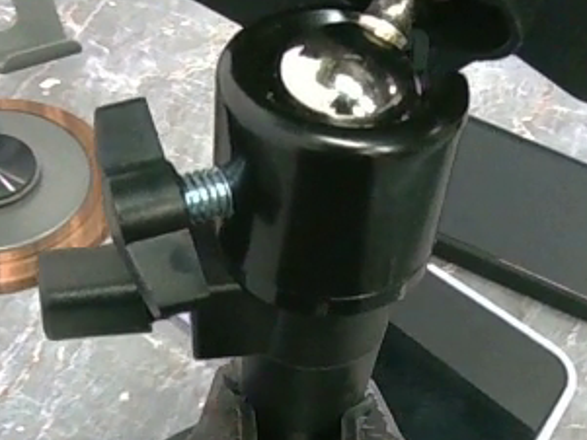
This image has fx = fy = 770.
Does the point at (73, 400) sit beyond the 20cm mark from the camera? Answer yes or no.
Yes.

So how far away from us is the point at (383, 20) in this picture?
About 0.085m.

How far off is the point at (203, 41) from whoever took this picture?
About 0.373m.

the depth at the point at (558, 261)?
About 0.299m.

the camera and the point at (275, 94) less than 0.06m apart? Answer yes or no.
No.

